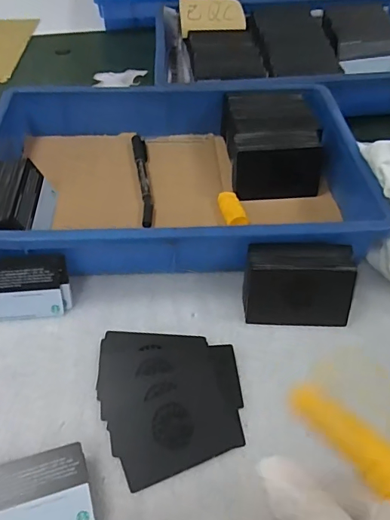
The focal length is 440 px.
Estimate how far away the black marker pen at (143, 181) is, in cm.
48.1
